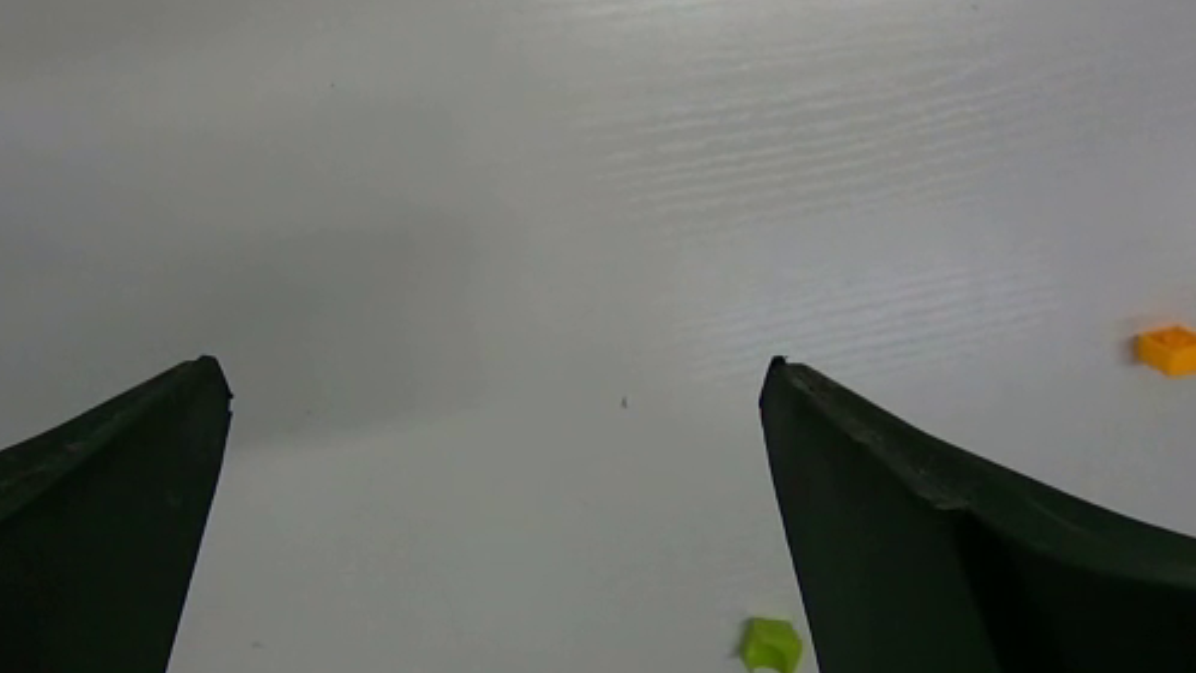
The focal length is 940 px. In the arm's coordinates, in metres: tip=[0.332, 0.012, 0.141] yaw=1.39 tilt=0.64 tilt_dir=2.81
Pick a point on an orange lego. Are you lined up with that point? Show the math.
Orange lego: at (1177, 349)
Where the gripper would land if lowered straight down: (456, 223)
Gap right in the picture ~ 0.240 m
Gap up in the picture ~ -0.050 m
Picture right, in the arm's axes = (cos(yaw), sin(yaw)) = (cos(1.39), sin(1.39)) = (0.180, 0.984)
Picture up, in the arm's axes = (-sin(yaw), cos(yaw)) = (-0.984, 0.180)
Move = gap right * picture right + gap up * picture up = 0.240 * (0.180, 0.984) + (-0.050) * (-0.984, 0.180) = (0.092, 0.227) m
Goal = tip + move = (0.332, 0.012) + (0.092, 0.227) = (0.424, 0.239) m
Distance to move = sqrt(0.092**2 + 0.227**2) = 0.245 m
Lined up (within 0.02 m)? 0.245 >= 0.02, so no
